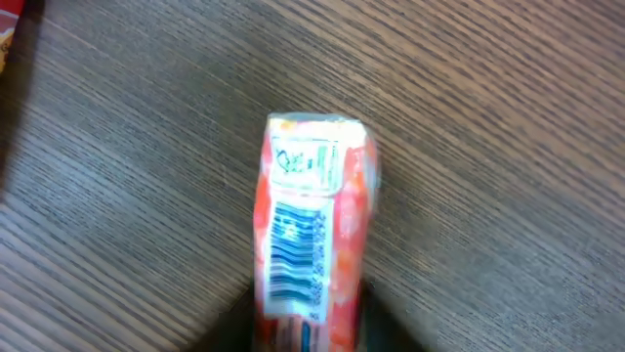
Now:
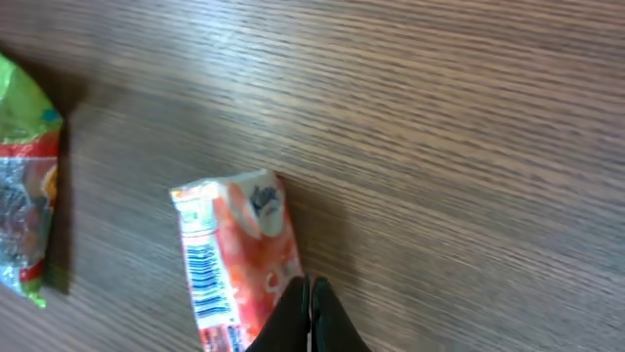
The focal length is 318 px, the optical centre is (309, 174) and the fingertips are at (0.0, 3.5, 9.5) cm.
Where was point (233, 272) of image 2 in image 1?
[341, 258]
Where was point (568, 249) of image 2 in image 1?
out of view
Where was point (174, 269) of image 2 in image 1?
[172, 217]
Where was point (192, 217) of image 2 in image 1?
[305, 165]
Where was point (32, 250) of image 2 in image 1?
out of view
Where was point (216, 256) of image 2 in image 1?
[325, 230]
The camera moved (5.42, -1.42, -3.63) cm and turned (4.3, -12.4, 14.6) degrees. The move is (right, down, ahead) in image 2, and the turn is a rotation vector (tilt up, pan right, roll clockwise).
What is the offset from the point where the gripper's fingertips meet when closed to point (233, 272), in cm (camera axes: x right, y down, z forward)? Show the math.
Same point in image 1: (341, 258)
Lens distortion: small
Without the rotation = (341, 258) rotated by (-4.3, 12.4, -14.6) degrees = (440, 268)
Disparity in x = 440 - 233 = 207 px
Pixels from centre = 440 - 309 = 131 px
Depth = (focal length × move right - pixels from centre × move ahead) / disparity = (318 × 5.42 - 131 × (-3.63)) / 207 = (1723.56 - (-475.53)) / 207 = 2199.09 / 207 = 10.6 cm
Right of the camera = (x - centre x) × depth / focal length = (233 - 309) × 10.6 / 318 = -2.5 cm
Down from the camera = (y - centre y) × depth / focal length = (272 - 174) × 10.6 / 318 = 3.3 cm
Offset = (right, down, depth) - fingertips = (-2.5, 3.3, 10.6) - (0.0, 3.5, 9.5) = (-2.5, -0.2, 1.1) cm
If I closed now, would that point be between the fingertips? maybe
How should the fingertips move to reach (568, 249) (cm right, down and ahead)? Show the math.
Same point in image 1: out of view, so can't triangulate
Depth ≈ 11.8 cm
Right of the camera ≈ 9.8 cm
Down from the camera ≈ 2.8 cm
Offset = (right, down, depth) - fingertips = (9.8, 2.8, 11.8) - (0.0, 3.5, 9.5) = (9.8, -0.7, 2.3) cm
If I closed now, would that point be between the fingertips? no
